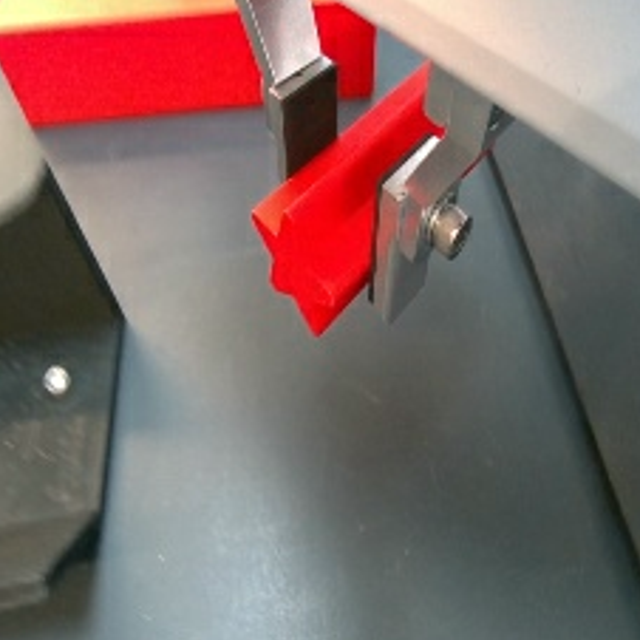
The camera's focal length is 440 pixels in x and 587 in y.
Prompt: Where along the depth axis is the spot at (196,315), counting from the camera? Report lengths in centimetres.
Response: The spot at (196,315) sits about 22.4 centimetres away.

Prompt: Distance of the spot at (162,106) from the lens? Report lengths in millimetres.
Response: That's 293 millimetres.

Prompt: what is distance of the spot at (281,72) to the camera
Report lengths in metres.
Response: Estimated at 0.136 metres.

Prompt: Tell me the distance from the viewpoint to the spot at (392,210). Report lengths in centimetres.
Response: Depth: 11.5 centimetres.

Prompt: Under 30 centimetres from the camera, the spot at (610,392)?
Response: yes

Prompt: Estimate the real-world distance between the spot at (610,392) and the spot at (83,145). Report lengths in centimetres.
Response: About 31.1 centimetres.

